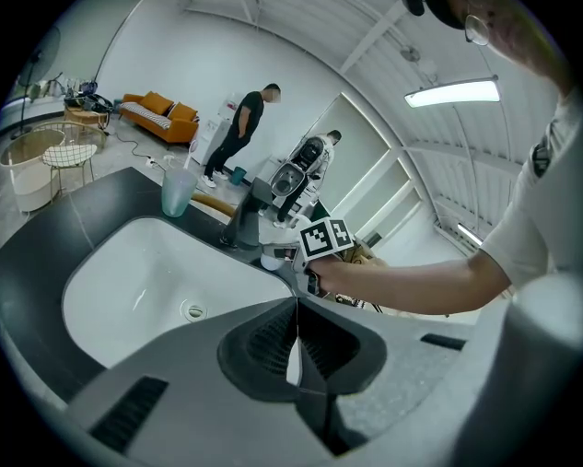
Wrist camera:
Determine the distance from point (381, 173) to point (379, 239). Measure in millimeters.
2096 mm
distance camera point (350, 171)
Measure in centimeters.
284.0 cm
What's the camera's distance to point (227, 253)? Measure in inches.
13.2 in
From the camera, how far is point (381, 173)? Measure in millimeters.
2725 mm
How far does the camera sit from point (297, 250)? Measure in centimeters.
26.4 cm
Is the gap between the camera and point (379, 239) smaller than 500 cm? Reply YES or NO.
YES
